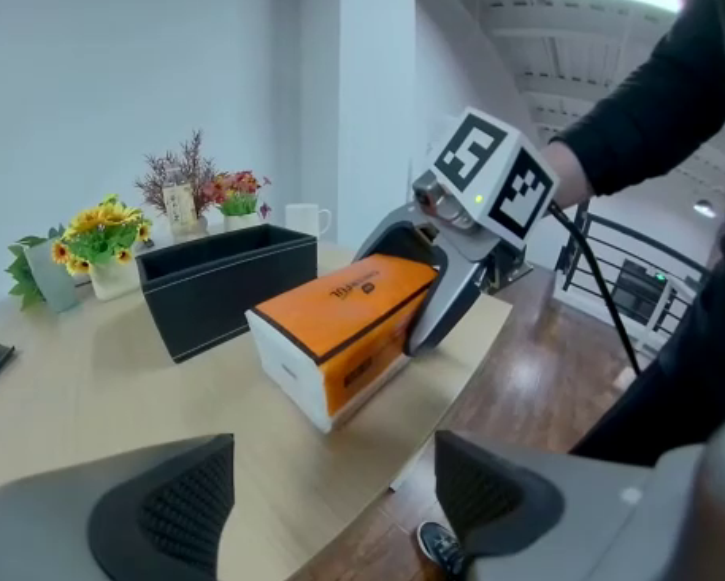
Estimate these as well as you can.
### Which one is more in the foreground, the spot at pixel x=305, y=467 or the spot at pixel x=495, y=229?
The spot at pixel x=305, y=467, by the look of it.

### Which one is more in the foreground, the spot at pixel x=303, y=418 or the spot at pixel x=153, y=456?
The spot at pixel x=153, y=456, by the look of it.

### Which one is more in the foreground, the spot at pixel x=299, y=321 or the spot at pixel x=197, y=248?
The spot at pixel x=299, y=321, by the look of it.

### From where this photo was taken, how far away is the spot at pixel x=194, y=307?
20.5 centimeters from the camera.

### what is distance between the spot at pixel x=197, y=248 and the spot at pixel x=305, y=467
Just about 30.8 centimeters.

